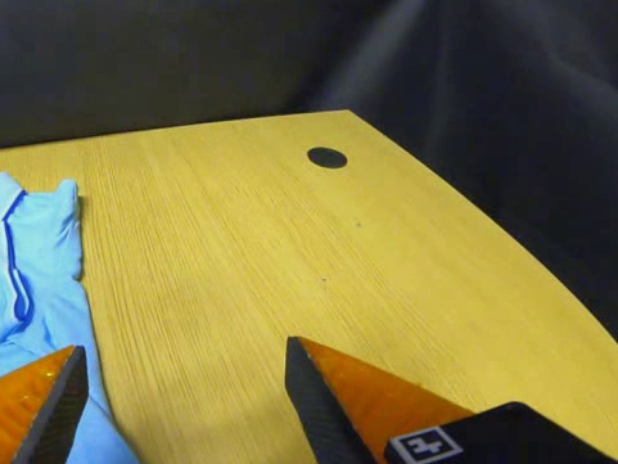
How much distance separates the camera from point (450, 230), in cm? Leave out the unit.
48.1

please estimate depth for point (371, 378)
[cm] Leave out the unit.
12.9

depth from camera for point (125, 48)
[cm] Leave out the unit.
42.6

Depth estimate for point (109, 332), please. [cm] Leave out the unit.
28.7

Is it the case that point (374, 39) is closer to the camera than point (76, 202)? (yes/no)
No.

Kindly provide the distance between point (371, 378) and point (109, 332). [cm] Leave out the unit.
23.8

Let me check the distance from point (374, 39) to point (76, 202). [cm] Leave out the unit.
57.5

